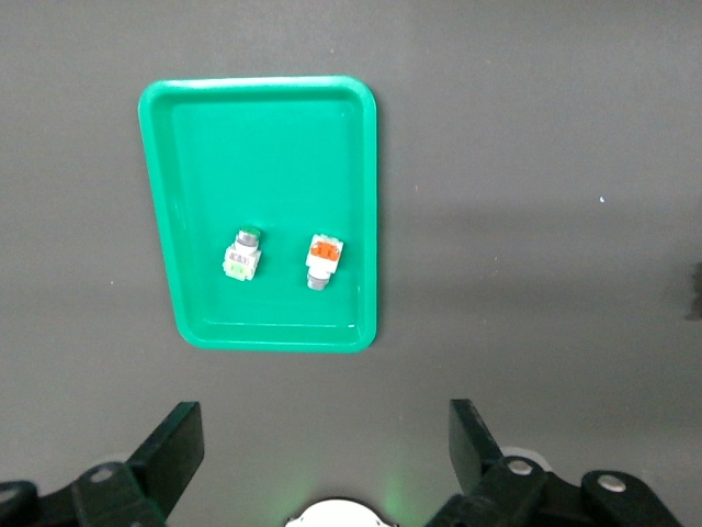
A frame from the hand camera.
estimated 3D distance, the spot at (24, 499) to the spot at (419, 79) (cm) ... 46.9
distance the green tray at (263, 154) to the spot at (405, 419) (cm) ... 41.8
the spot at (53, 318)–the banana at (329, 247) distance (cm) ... Not in the image.
